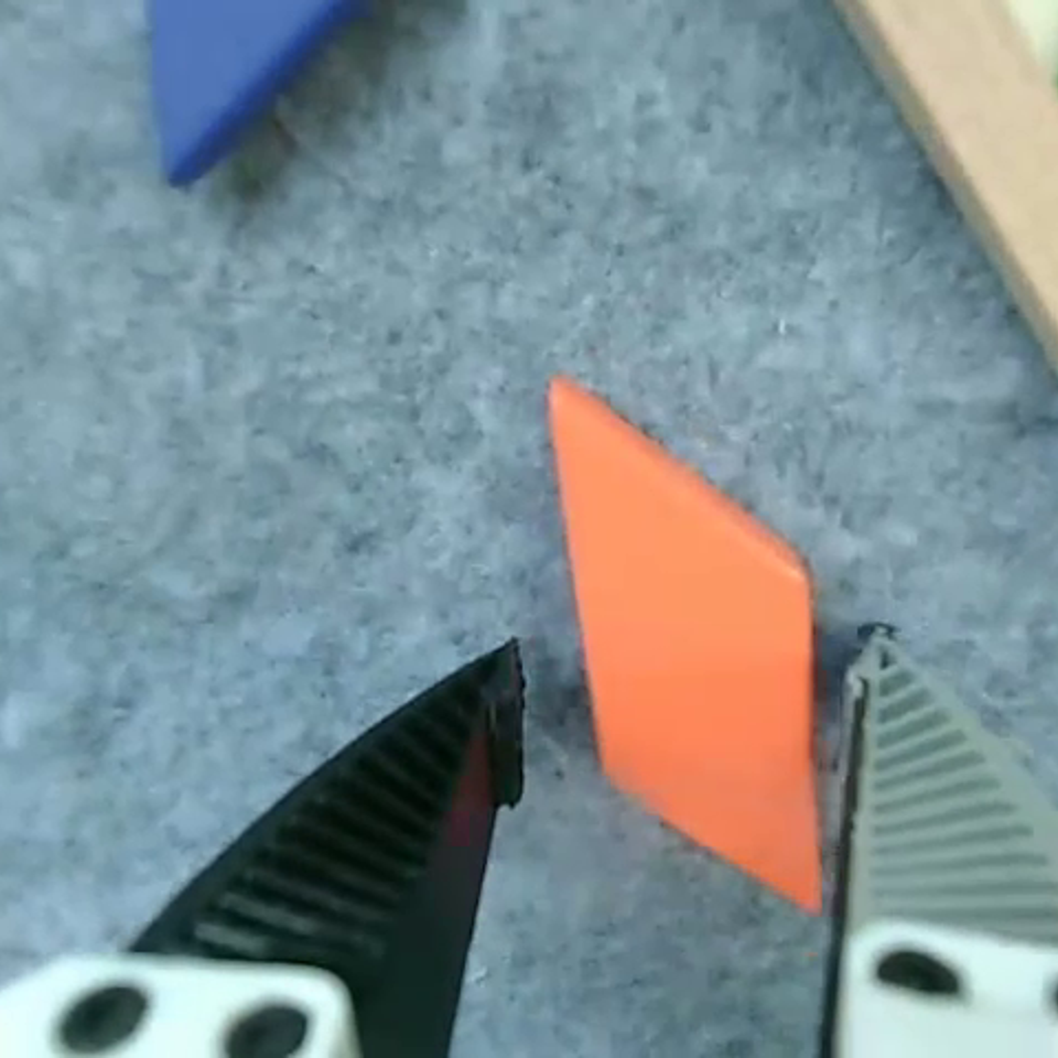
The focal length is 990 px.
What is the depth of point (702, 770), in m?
0.119
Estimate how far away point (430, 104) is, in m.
0.096
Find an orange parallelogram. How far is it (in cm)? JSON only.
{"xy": [691, 596], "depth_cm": 11.0}
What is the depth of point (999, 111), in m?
0.087
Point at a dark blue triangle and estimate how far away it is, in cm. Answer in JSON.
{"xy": [225, 56], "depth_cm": 8.8}
